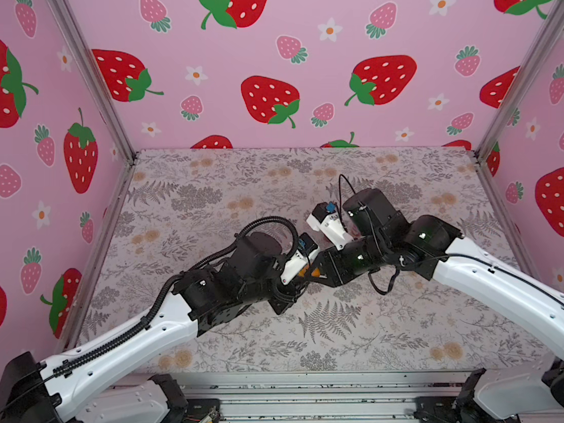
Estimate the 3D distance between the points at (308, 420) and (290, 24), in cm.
91.7
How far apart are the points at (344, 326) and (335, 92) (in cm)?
65.7
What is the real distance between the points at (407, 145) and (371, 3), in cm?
51.0
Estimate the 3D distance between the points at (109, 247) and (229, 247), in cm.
58.3
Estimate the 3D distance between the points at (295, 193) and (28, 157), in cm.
68.0
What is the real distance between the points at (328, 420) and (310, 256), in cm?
37.5
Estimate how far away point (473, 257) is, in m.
0.490
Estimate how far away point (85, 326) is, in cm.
88.4
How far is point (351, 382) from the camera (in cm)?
82.1
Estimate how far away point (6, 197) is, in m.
0.729
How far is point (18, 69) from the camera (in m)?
0.765
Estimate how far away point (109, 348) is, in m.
0.445
